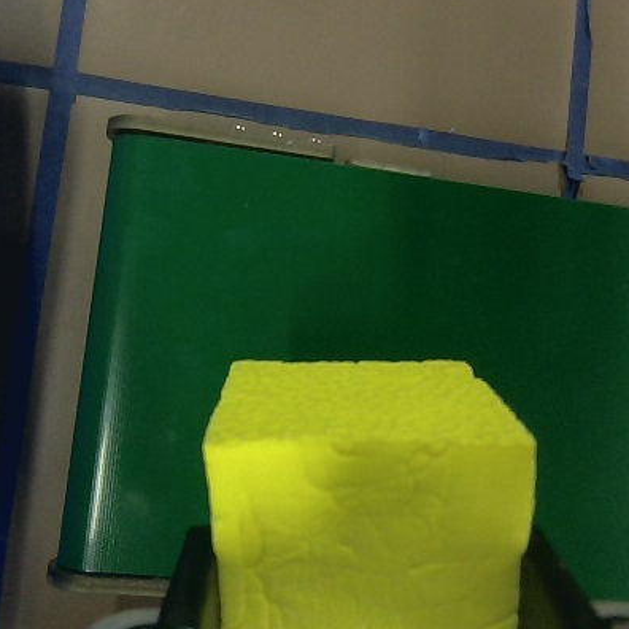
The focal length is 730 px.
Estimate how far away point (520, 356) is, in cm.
27.2
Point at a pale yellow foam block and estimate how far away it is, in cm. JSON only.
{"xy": [370, 482], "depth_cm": 13.4}
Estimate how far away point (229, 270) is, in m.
0.257
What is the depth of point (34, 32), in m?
0.321
